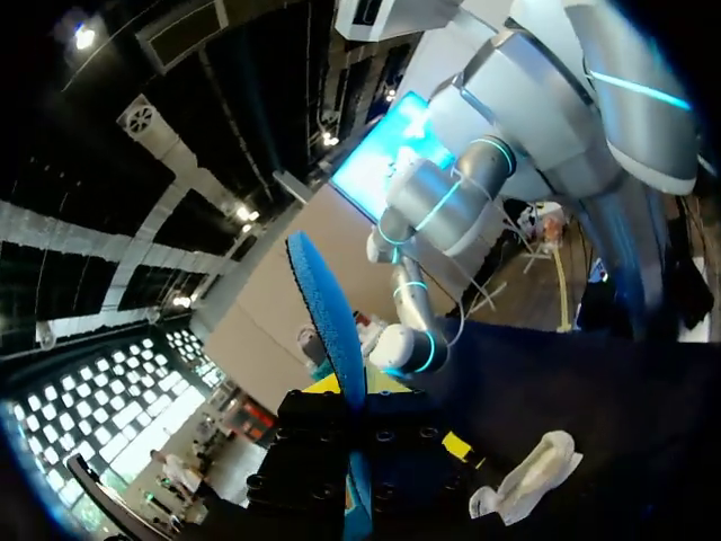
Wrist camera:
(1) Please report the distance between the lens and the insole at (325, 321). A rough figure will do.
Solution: around 0.08 m
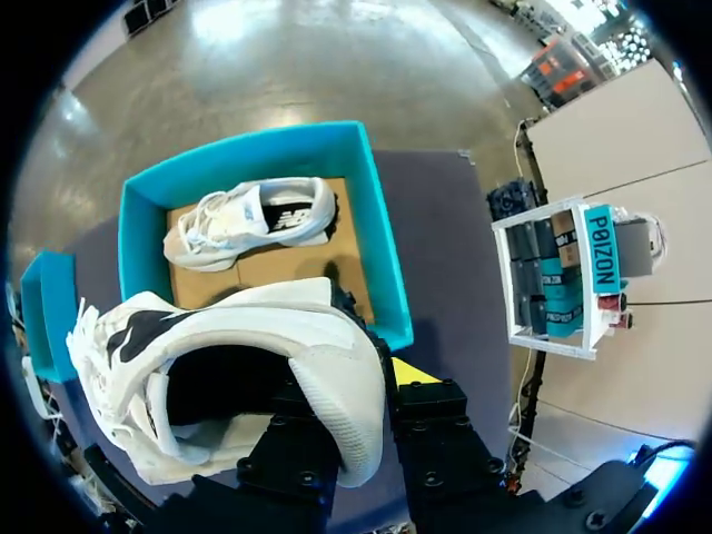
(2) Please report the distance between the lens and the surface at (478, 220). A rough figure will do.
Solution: around 0.48 m
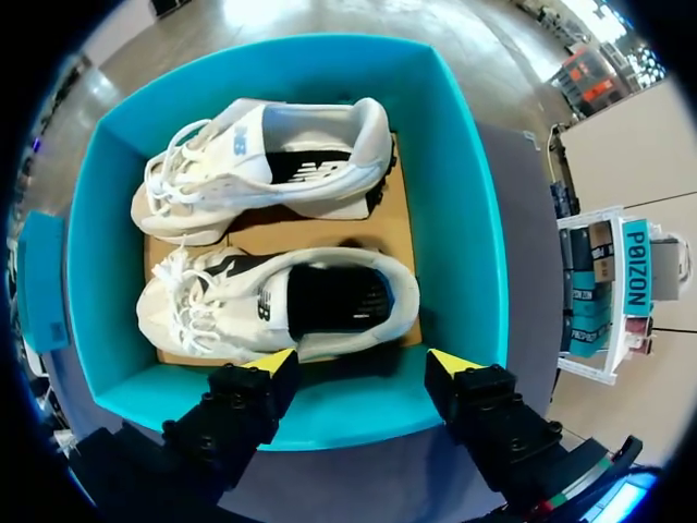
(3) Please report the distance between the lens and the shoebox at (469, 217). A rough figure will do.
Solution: around 0.15 m
